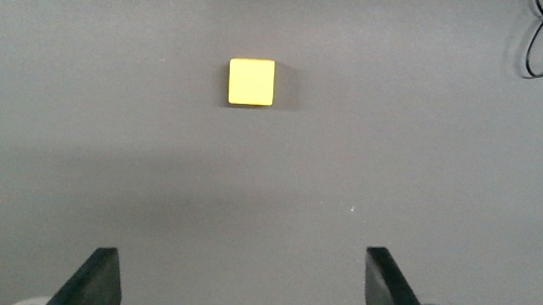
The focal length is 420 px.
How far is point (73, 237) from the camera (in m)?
0.563
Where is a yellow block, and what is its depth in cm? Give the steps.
Pixel: (250, 85)
Opposite edges: (250, 104), (253, 58)
Span in the image = sqrt((253 - 250)^2 + (104 - 58)^2) = 46 px
Actual span: about 5.2 cm
Depth = focal length * actual span / span in the image = 420 * 5.2 / 46 = 47.5 cm
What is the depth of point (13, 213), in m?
0.561
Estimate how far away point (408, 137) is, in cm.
53.3
